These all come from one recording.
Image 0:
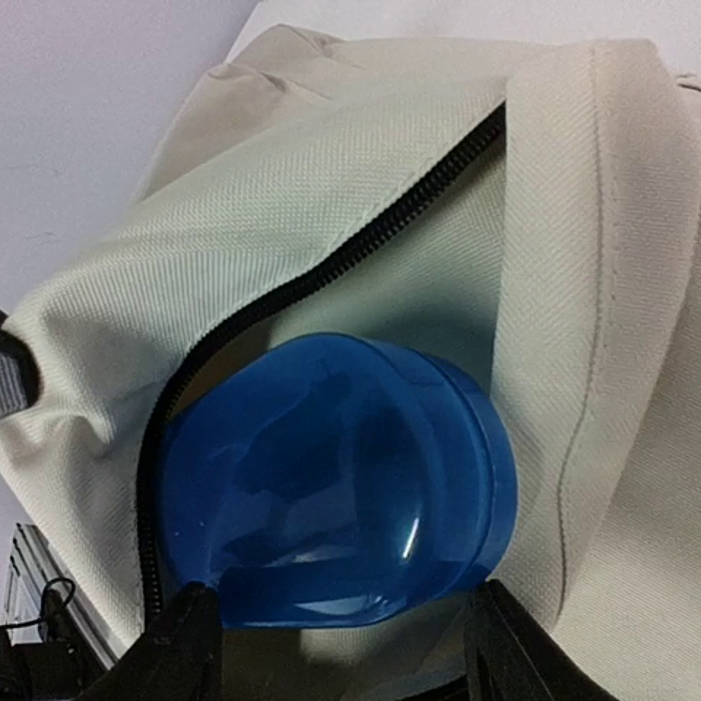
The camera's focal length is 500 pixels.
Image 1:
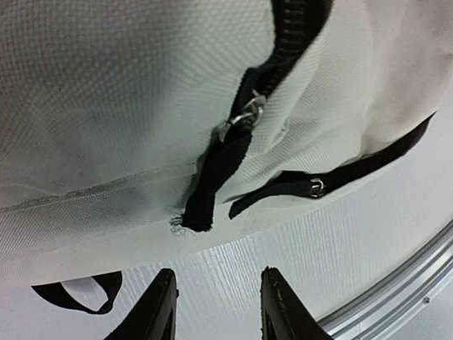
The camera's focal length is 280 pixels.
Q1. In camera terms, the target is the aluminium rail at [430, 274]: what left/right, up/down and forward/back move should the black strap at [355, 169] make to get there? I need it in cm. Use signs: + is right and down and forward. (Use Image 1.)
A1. [+20.5, +16.8, +13.3]

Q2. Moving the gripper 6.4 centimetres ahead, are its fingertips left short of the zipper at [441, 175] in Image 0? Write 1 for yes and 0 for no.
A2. 0

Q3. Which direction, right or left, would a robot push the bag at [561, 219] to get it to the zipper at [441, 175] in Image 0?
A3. left

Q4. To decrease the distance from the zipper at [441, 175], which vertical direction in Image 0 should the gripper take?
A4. up

